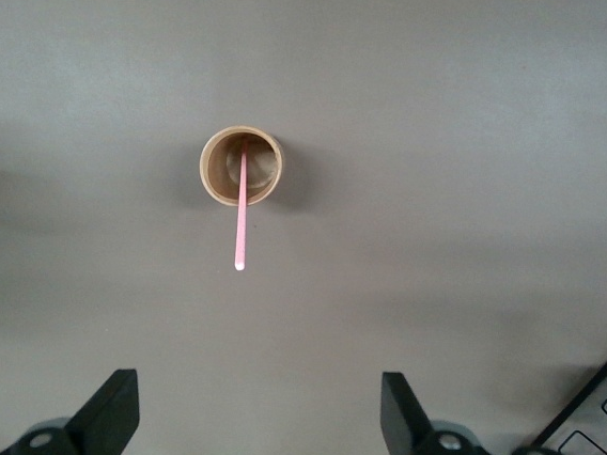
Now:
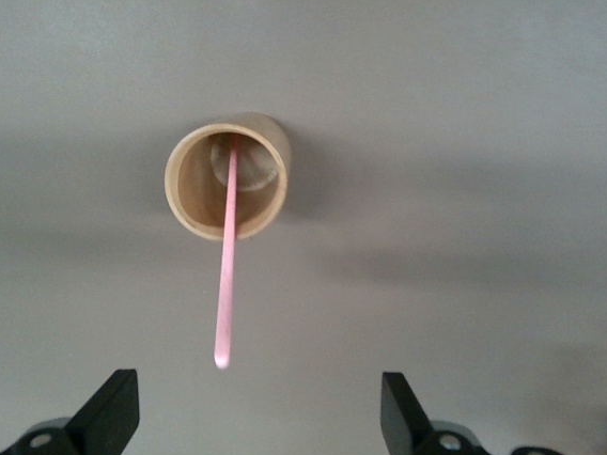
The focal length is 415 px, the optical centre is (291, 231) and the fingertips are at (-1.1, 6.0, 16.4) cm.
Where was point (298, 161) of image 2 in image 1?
[292, 166]
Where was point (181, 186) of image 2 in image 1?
[209, 171]
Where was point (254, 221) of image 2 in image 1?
[261, 194]
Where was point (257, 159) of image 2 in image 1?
[260, 164]
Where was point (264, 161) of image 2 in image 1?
[266, 165]
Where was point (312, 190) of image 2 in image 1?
[302, 188]
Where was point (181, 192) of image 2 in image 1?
[209, 175]
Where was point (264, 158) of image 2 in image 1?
[266, 162]
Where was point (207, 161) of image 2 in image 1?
[224, 164]
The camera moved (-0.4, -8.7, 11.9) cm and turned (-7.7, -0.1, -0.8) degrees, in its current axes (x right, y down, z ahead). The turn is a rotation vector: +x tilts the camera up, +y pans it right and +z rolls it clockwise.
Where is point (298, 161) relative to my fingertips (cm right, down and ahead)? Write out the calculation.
Match in image 1: (292, 166)
Lens distortion: small
With the camera's turn undone = (292, 166) rotated by (7.7, 0.1, 0.8) degrees = (294, 107)
Disparity in y = 107 − 161 = -54 px
Pixels from centre = 107 − 231 = -124 px
Depth = (focal length × move down − pixels from centre × move ahead) ÷ disparity = (415 × (-8.7) − (-124) × 11.9) ÷ (-54) = (-3610.5 − (-1475.6)) ÷ (-54) = -2134.9 ÷ (-54) = 39.5 cm
Right of the camera = (x − centre x) × depth ÷ focal length = (298 − 291) × 39.5 ÷ 415 = 0.7 cm
Down from the camera = (y − centre y) × depth ÷ focal length = (161 − 231) × 39.5 ÷ 415 = -6.7 cm
From the fingertips = (right, down, depth) − fingertips = (0.7, -6.7, 39.5) − (-1.1, 6.0, 16.4) = (1.8, -12.7, 23.1) cm
Between the fingers? no
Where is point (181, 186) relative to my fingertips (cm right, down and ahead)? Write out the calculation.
Match in image 1: (209, 171)
Lens distortion: small
With the camera's turn undone = (209, 171) rotated by (7.7, 0.1, 0.8) degrees = (209, 111)
Disparity in y = 111 − 186 = -75 px
Pixels from centre = 111 − 231 = -120 px
Depth = (focal length × move down − pixels from centre × move ahead) ÷ disparity = (415 × (-8.7) − (-120) × 11.9) ÷ (-75) = (-3610.5 − (-1428)) ÷ (-75) = -2182.5 ÷ (-75) = 29.1 cm
Right of the camera = (x − centre x) × depth ÷ focal length = (181 − 291) × 29.1 ÷ 415 = -7.7 cm
Down from the camera = (y − centre y) × depth ÷ focal length = (186 − 231) × 29.1 ÷ 415 = -3.2 cm
From the fingertips = (right, down, depth) − fingertips = (-7.7, -3.2, 29.1) − (-1.1, 6.0, 16.4) = (-6.6, -9.2, 12.7) cm
Between the fingers? no
